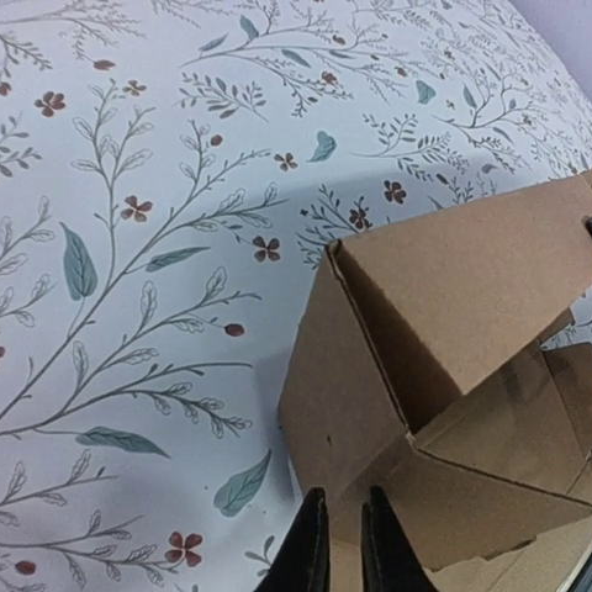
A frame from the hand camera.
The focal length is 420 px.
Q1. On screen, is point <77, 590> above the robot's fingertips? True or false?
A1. false

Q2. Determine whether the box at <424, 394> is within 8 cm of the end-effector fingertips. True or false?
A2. true

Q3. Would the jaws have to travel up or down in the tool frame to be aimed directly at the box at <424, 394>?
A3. up

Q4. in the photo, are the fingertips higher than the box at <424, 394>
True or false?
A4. false

